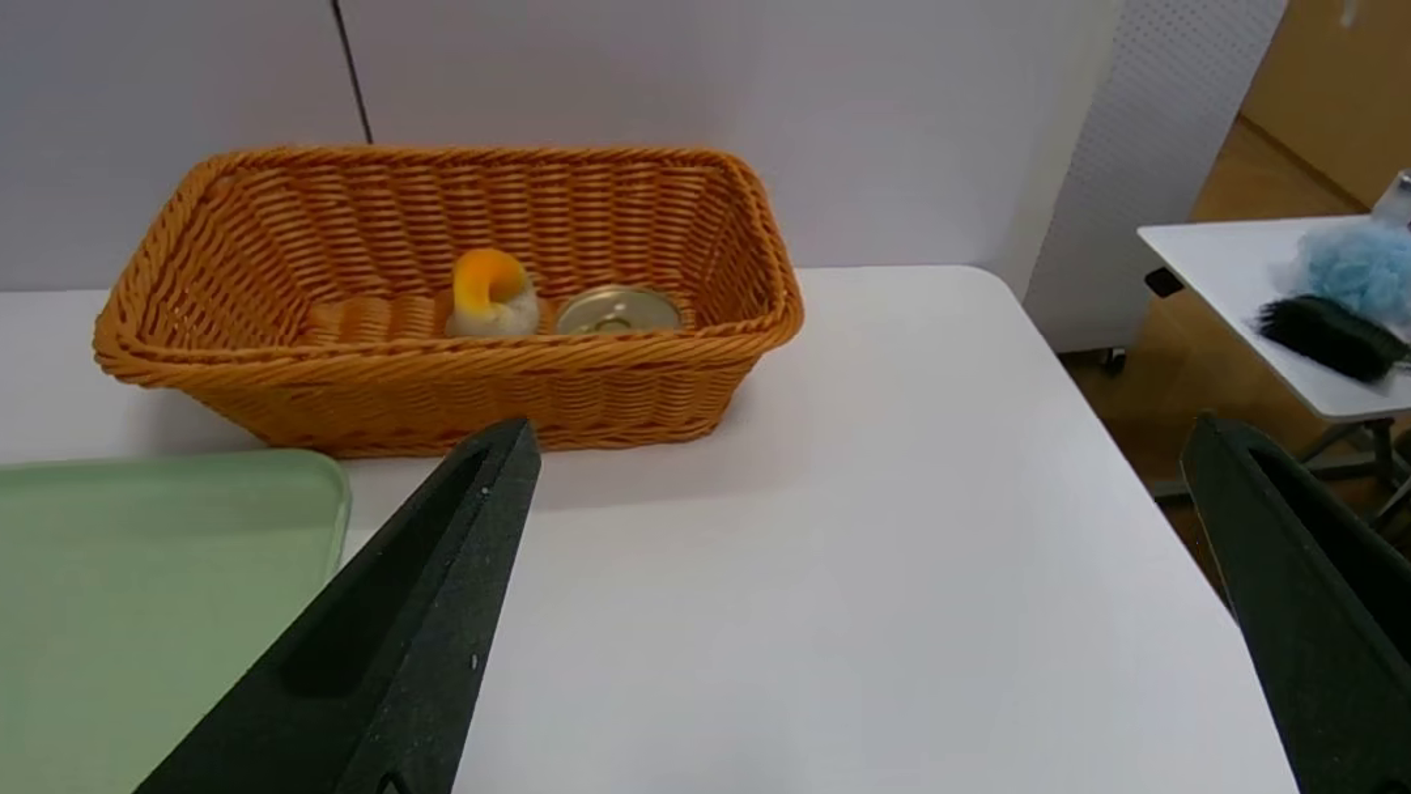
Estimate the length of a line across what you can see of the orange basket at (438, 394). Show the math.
Physical size ≈ 29.4 cm
Edge pixels: (106, 301), (802, 301)
Apparent size = 802 - 106 = 696 px
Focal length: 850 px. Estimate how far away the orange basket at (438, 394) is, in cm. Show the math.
Distance = focal length × physical size / apparent size = 850 × 29.4 / 696 = 35.9 cm
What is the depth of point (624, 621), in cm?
36.8
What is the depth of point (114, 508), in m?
0.385
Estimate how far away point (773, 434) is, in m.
0.467
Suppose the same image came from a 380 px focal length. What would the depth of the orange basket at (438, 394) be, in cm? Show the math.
Distance = focal length × physical size / apparent size = 380 × 29.4 / 696 = 16.1 cm
